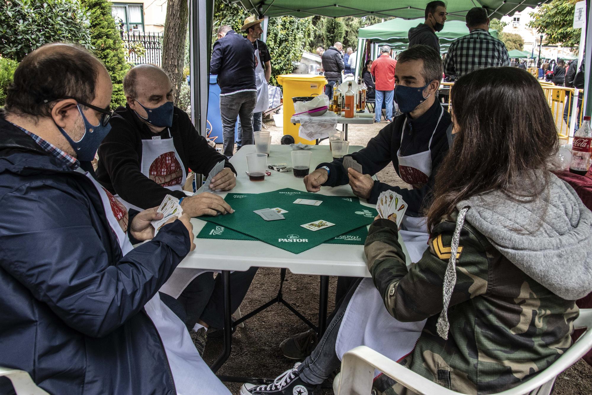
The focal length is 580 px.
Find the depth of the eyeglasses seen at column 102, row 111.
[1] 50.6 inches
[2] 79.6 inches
[1]
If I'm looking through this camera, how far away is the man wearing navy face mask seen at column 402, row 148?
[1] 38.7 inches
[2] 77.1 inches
[2]
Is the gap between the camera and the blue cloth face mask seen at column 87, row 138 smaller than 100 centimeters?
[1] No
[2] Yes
[1]
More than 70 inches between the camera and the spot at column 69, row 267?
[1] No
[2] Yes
[1]
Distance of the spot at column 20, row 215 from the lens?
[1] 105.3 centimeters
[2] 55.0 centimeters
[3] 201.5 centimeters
[1]
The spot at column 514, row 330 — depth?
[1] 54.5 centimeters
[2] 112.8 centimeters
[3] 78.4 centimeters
[2]
